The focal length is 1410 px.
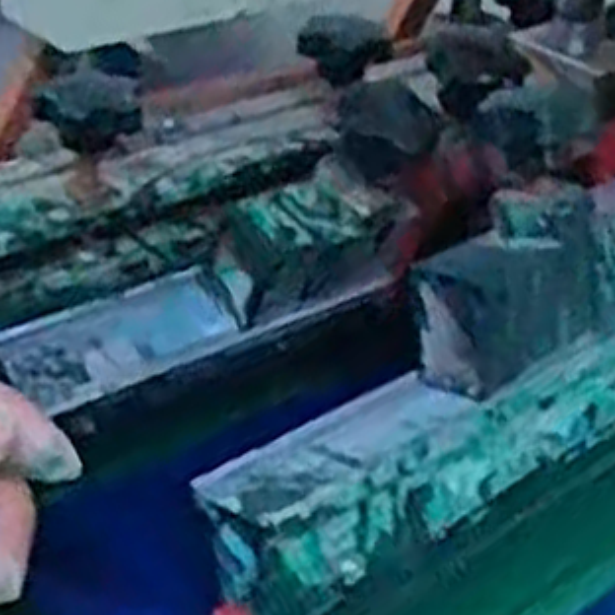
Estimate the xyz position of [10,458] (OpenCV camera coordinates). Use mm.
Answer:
(-74, 37, 358)

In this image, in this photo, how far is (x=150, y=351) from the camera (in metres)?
0.507

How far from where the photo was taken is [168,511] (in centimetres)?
51.4

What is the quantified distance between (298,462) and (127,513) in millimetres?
128

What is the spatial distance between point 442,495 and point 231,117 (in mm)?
335

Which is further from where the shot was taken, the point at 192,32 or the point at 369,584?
the point at 192,32

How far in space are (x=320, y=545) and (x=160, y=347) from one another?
138 mm

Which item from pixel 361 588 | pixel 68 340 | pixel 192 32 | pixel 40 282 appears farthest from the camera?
pixel 192 32

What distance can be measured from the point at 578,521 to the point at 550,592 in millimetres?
26

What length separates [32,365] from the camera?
0.481 meters

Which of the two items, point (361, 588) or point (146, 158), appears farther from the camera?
point (146, 158)

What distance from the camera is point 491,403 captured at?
0.430 metres

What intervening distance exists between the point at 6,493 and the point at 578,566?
0.741ft

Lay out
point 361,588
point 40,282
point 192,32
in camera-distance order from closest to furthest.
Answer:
point 361,588, point 40,282, point 192,32

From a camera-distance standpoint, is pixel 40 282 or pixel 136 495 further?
pixel 40 282

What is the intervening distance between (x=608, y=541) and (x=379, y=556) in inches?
5.53

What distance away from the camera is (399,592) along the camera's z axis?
1.416 ft

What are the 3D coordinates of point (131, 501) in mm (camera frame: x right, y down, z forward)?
(-63, 69, 517)

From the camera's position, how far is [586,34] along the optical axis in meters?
0.568

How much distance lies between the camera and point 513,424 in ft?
1.449

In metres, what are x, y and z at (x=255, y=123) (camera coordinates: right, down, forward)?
(-0.026, -0.092, 0.702)

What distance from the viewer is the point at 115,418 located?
515 mm

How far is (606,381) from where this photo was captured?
47.6cm
